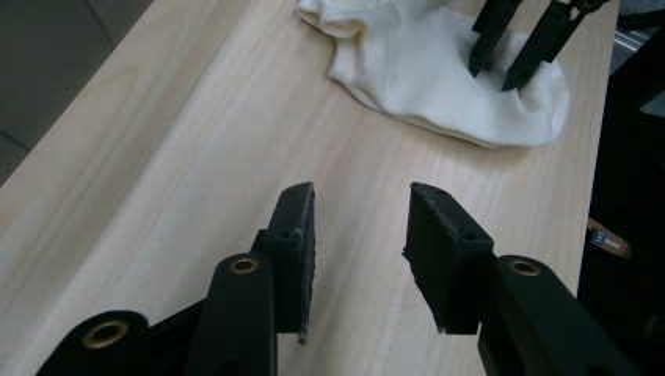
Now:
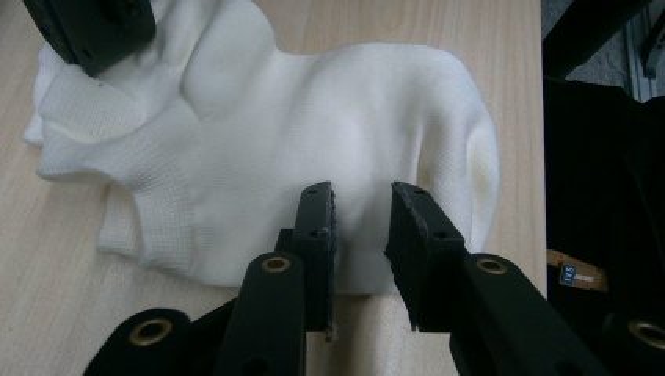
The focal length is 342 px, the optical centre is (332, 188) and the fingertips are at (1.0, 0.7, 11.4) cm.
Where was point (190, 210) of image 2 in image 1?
[387, 63]
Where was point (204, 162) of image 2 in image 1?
[400, 41]
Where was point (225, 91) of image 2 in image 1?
[417, 9]
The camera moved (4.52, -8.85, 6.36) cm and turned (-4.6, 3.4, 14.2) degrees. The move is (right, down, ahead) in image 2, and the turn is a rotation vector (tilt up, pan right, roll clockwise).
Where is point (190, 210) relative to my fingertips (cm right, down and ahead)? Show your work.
Match in image 1: (387, 63)
Lens distortion: small
With the camera's turn undone = (387, 63) rotated by (4.6, -3.4, -14.2) degrees = (331, 24)
Disparity in y = 24 - 210 = -186 px
Pixels from centre = 24 - 188 = -164 px
Depth = (focal length * move down - pixels from centre * move ahead) / disparity = (342 * (-8.85) - (-164) * 6.36) / (-186) = (-3026.7 - (-1043.04)) / (-186) = -1983.66 / (-186) = 10.7 cm
Right of the camera = (x - centre x) * depth / focal length = (190 - 332) * 10.7 / 342 = -4.4 cm
Down from the camera = (y - centre y) * depth / focal length = (210 - 188) * 10.7 / 342 = 0.7 cm
From the fingertips = (right, down, depth) - fingertips = (-4.4, 0.7, 10.7) - (1.0, 0.7, 11.4) = (-5.4, 0.0, -0.7) cm
Would closing now pinch that exact spot? no
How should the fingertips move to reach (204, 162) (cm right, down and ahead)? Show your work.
Match in image 1: (400, 41)
Lens distortion: small
With the camera's turn undone = (400, 41) rotated by (4.6, -3.4, -14.2) degrees = (339, -2)
Disparity in y = -2 - 162 = -164 px
Pixels from centre = -2 - 188 = -190 px
Depth = (focal length * move down - pixels from centre * move ahead) / disparity = (342 * (-8.85) - (-190) * 6.36) / (-164) = (-3026.7 - (-1208.4)) / (-164) = -1818.3 / (-164) = 11.1 cm
Right of the camera = (x - centre x) * depth / focal length = (204 - 332) * 11.1 / 342 = -4.2 cm
Down from the camera = (y - centre y) * depth / focal length = (162 - 188) * 11.1 / 342 = -0.8 cm
From the fingertips = (right, down, depth) - fingertips = (-4.2, -0.8, 11.1) - (1.0, 0.7, 11.4) = (-5.2, -1.5, -0.3) cm
Would closing now pinch that exact spot? no
